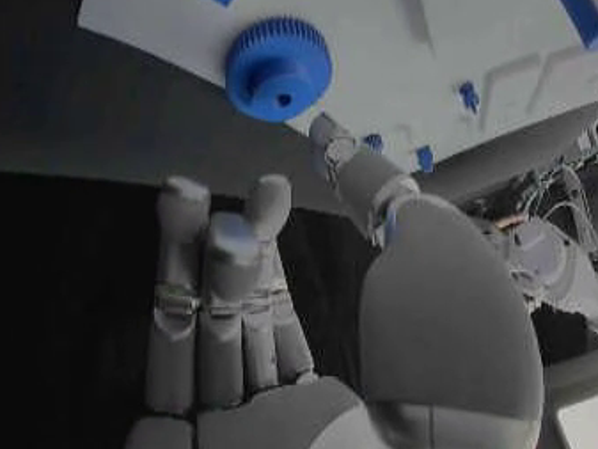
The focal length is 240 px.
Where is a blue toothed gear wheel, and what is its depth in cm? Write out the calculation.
Position in the image: (275, 70)
Edges: (279, 18), (279, 121)
Size in pixels = 121 − 18 = 103 px
Real size ≈ 5.0 cm
Distance = focal length × real size / size in pixels = 240 × 5.0 / 103 = 11.7 cm
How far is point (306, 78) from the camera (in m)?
0.115
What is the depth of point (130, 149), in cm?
16.2
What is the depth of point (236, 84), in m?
0.116
